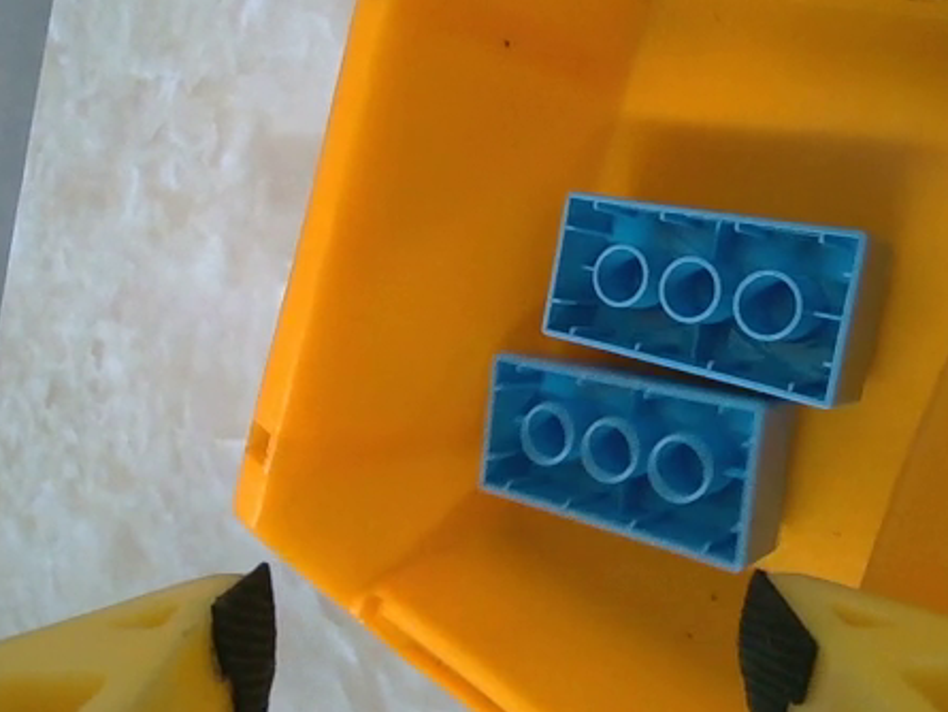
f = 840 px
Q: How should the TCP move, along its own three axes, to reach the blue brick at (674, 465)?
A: 3.4 centimetres right, 3.0 centimetres down, 6.7 centimetres forward
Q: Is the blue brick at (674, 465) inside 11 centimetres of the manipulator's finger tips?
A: yes
